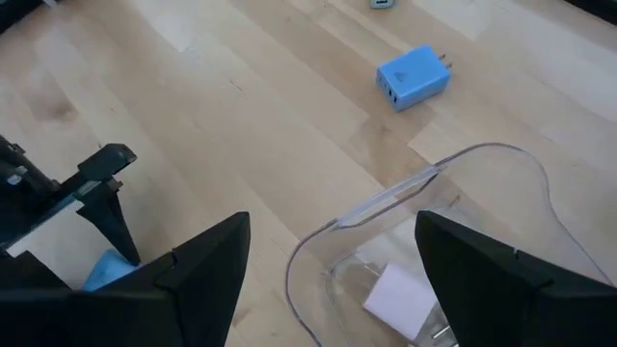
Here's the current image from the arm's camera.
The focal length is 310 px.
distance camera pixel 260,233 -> Looking through the camera, pixel 260,233 is about 30.3 centimeters away.
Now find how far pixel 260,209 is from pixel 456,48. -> The segment joining pixel 456,48 and pixel 260,209 has a length of 27.0 centimeters.
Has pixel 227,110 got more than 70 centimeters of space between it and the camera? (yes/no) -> No.
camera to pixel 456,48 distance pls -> Relative to the camera, pixel 456,48 sits at a depth of 33.6 centimeters.
